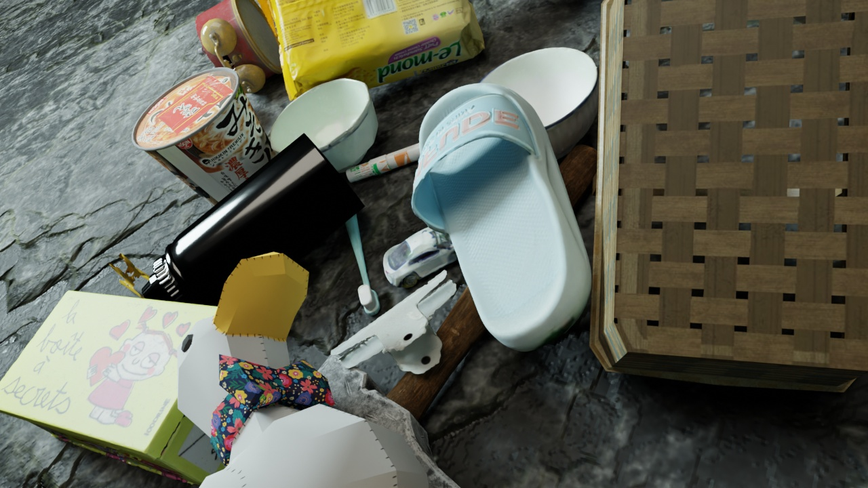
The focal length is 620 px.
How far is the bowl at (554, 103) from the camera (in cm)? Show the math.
Edge pixels: (506, 61), (582, 138)
True size ≈ 9.6 cm
Apparent size = √((582 - 506)² + (138 - 61)²) = 108 px
Depth = focal length × true size / apparent size = 620 × 9.6 / 108 = 55.1 cm
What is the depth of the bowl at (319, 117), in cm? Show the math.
Edge pixels: (271, 127), (378, 127)
True size ≈ 11.4 cm
Apparent size = 378 - 271 = 107 px
Depth = focal length × true size / apparent size = 620 × 11.4 / 107 = 66.1 cm
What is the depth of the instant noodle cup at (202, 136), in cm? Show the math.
Edge pixels: (142, 150), (237, 72)
True size ≈ 13.1 cm
Apparent size = √((237 - 142)² + (150 - 72)²) = 123 px
Depth = focal length × true size / apparent size = 620 × 13.1 / 123 = 66.0 cm
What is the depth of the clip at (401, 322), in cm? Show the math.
Edge pixels: (342, 366), (456, 285)
True size ≈ 9.6 cm
Apparent size = √((456 - 342)² + (366 - 285)²) = 140 px
Depth = focal length × true size / apparent size = 620 × 9.6 / 140 = 42.5 cm
